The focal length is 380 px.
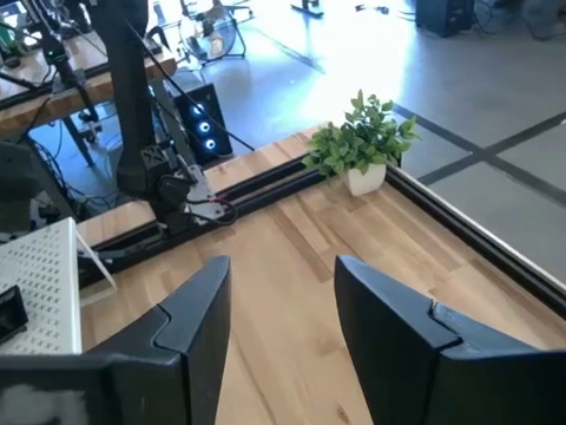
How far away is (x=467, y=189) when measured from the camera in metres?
1.886

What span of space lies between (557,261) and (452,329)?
1.770m

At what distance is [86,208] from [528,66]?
2888mm

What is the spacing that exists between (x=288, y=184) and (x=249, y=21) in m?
4.545

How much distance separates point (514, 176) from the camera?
6.245ft

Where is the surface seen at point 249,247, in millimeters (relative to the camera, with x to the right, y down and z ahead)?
(-56, 57, 632)

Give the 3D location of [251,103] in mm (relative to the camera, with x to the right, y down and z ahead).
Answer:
(-249, -854, 2986)

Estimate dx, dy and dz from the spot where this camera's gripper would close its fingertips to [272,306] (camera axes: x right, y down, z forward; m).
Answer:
(-0.017, 0.113, 0.429)

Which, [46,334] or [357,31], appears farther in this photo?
[357,31]

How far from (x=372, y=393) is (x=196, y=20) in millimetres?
4265

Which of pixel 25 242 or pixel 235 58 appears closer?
pixel 25 242

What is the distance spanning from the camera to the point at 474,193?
1.859 metres

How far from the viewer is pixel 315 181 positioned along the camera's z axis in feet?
2.369

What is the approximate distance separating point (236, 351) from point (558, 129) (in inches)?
90.45

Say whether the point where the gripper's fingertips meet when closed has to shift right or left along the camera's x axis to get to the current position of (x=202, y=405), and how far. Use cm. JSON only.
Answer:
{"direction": "left", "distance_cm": 1.7}

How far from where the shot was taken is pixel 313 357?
0.474 m

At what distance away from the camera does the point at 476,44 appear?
3.029m

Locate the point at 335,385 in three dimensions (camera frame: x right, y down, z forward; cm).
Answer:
(5.9, 19.8, 44.5)

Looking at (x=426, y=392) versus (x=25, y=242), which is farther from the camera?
(x=25, y=242)

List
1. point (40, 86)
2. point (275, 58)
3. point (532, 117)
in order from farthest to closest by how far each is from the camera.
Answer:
point (275, 58) → point (532, 117) → point (40, 86)

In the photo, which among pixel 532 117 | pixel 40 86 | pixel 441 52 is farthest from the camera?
pixel 441 52

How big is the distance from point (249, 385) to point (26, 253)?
329mm

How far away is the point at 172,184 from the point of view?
59.0cm

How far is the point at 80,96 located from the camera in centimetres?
138.0

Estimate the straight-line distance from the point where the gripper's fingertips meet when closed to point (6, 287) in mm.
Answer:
465

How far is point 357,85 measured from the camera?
9.466 feet

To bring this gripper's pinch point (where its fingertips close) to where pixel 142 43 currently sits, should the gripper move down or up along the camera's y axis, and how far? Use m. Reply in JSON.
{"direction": "up", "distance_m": 0.252}
